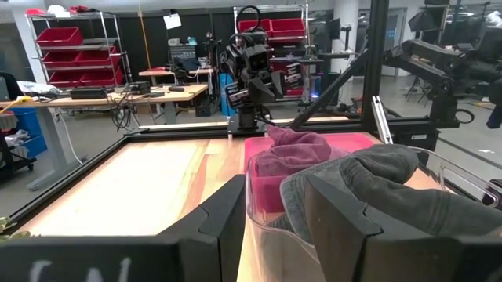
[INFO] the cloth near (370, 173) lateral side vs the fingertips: Right.
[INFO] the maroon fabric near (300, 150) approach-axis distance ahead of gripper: 0.292 metres.
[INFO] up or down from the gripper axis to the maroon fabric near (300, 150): Down.
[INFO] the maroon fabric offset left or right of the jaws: Right 0.067 metres.
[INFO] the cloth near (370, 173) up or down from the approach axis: Down.
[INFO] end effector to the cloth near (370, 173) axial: 0.149 metres.
